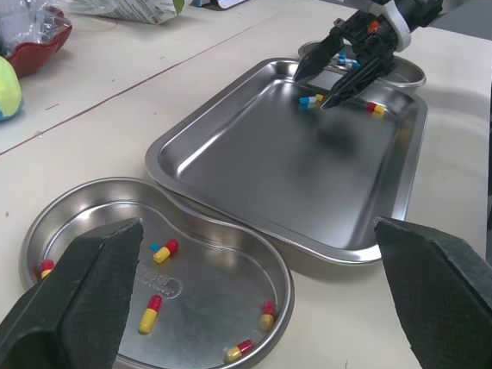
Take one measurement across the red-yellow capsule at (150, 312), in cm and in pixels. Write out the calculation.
Physical size ≈ 2.3 cm
Endpoints: (142, 333), (158, 295)
Size in the image = sqrt((158 - 142)^2 + (333 - 295)^2) = 41 px
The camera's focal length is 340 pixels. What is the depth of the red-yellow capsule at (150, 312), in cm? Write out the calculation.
Depth = focal length * physical size / size in the image = 340 * 2.3 / 41 = 19.1 cm
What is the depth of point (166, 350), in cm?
19.0
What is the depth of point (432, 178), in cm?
32.2
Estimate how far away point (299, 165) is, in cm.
32.5
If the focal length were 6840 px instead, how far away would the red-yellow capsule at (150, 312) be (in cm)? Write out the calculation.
Depth = focal length * physical size / size in the image = 6840 * 2.3 / 41 = 383.7 cm
